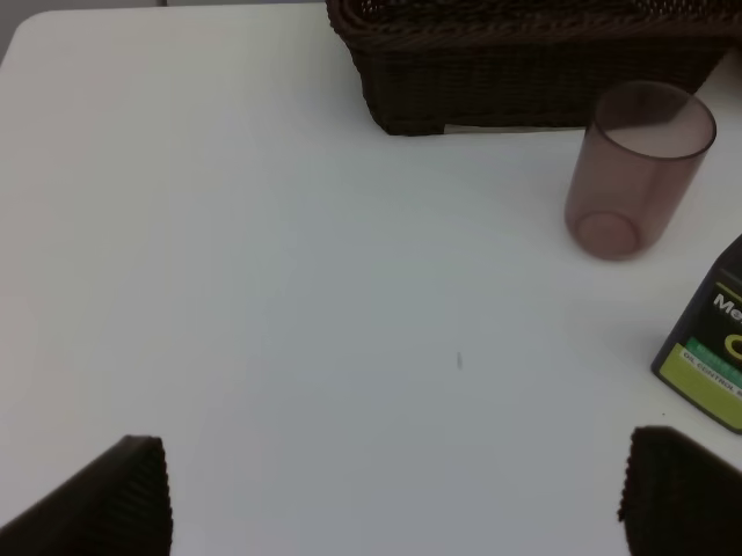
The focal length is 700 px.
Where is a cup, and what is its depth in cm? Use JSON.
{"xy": [637, 170], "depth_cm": 41.1}
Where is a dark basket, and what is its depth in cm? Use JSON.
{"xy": [522, 71], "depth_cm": 50.5}
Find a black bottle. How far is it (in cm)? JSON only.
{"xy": [710, 353], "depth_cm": 37.3}
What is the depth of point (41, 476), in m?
0.38
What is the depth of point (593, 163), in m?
0.43
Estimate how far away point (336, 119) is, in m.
0.58
